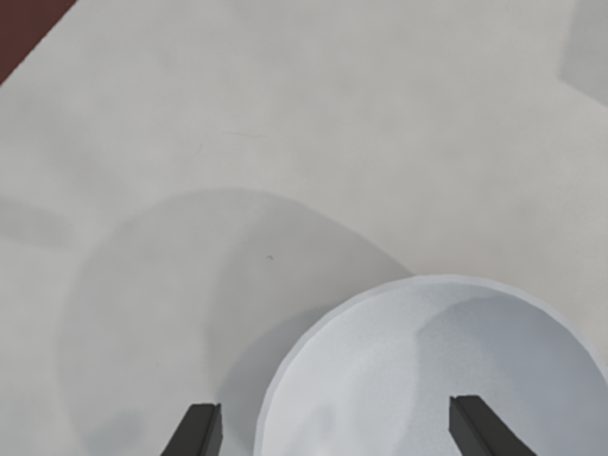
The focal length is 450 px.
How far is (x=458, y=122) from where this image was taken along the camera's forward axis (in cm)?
20.1

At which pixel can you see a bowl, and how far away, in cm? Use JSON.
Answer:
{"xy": [430, 358], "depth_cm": 20.5}

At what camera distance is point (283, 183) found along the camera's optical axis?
203 millimetres

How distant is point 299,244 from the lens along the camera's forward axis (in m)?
0.205

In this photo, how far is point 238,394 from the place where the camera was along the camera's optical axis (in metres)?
0.211

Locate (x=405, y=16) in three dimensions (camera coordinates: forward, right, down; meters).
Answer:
(0.197, 0.044, -0.092)

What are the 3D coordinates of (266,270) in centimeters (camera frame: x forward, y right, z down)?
(20.6, -1.7, 1.9)

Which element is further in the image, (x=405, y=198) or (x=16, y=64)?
(x=16, y=64)

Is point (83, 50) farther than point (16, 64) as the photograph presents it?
No

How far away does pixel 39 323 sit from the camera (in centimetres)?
20.9

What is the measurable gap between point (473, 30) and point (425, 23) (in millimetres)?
21

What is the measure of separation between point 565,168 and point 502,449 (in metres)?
0.137

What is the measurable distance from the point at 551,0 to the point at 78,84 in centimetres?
21.0

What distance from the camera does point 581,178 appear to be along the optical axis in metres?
0.202

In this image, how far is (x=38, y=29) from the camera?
1.024 meters

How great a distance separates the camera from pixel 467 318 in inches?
7.68

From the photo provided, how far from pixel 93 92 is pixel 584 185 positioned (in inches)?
8.75
